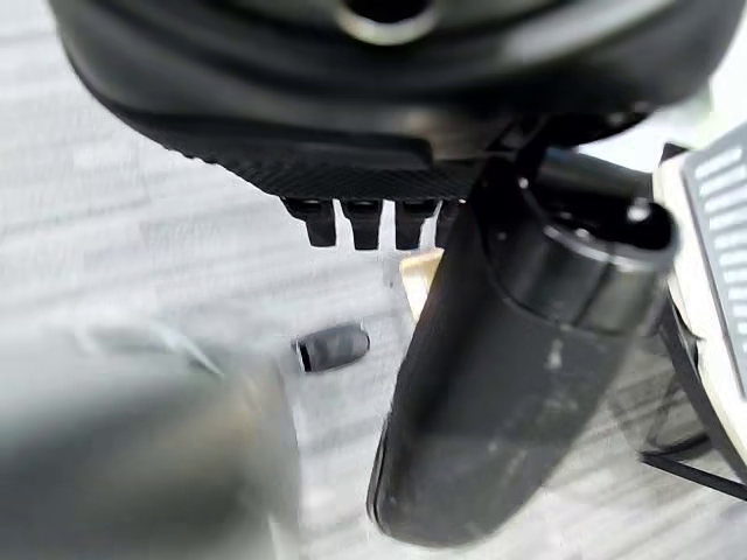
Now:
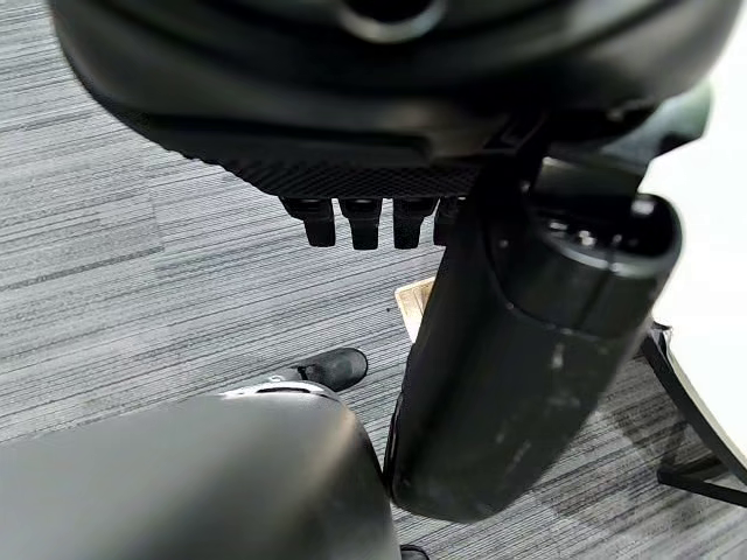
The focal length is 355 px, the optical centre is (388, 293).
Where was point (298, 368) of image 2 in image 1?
[299, 345]
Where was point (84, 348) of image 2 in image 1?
[63, 309]
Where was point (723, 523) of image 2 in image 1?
[692, 501]
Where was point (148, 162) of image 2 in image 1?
hidden
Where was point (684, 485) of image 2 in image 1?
[663, 466]
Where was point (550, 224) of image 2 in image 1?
on the gripper
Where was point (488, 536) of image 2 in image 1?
hidden
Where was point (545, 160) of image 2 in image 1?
on the gripper
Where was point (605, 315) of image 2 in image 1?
on the gripper
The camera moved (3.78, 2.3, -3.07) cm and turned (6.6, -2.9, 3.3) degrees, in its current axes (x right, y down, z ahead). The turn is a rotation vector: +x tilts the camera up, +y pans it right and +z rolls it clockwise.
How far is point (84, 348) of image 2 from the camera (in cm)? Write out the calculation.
Same point in image 1: (63, 309)
Lens distortion: small
Without the rotation = (63, 309) rotated by (-6.6, 2.9, -3.3) degrees = (93, 367)
Disparity in y = 367 − 348 = 19 px
Pixels from centre = 367 − 293 = 74 px
Depth = (focal length × move down − pixels from centre × move ahead) ÷ disparity = (355 × 2.3 − 74 × (-3.07)) ÷ 19 = (816.5 − (-227.18)) ÷ 19 = 1043.68 ÷ 19 = 54.9 cm
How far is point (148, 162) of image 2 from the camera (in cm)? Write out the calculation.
Same point in image 1: hidden, so can't triangulate
Estimated depth ≈ 63.1 cm
